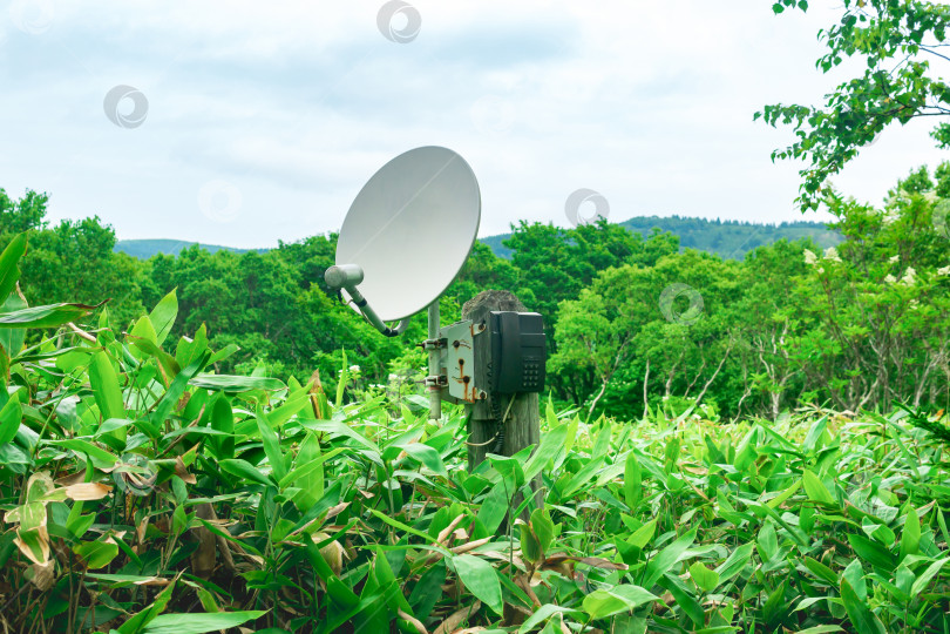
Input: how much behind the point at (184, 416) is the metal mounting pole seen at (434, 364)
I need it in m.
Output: roughly 0.54 m
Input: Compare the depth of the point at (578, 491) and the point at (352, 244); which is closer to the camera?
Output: the point at (578, 491)
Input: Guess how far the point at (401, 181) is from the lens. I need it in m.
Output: roughly 2.86 m
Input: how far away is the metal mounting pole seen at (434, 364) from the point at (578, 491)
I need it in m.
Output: roughly 0.43 m
